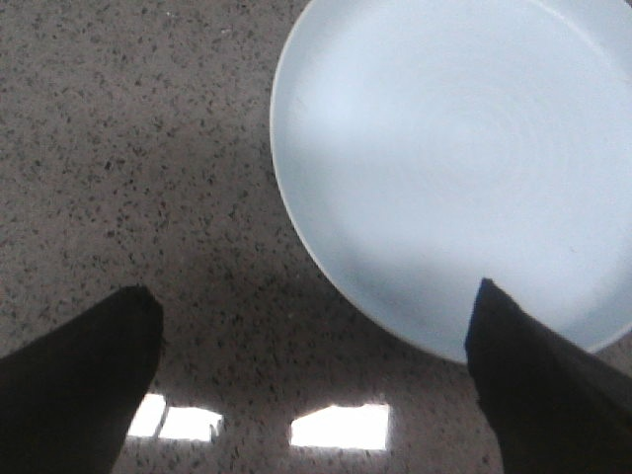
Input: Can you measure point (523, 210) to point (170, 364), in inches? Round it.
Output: 6 in
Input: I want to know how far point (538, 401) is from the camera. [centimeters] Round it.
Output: 8 cm
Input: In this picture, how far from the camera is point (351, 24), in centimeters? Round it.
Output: 22 cm
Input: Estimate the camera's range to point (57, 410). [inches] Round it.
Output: 3 in
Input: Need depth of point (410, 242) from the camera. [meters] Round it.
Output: 0.21 m
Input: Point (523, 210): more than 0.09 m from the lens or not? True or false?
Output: true
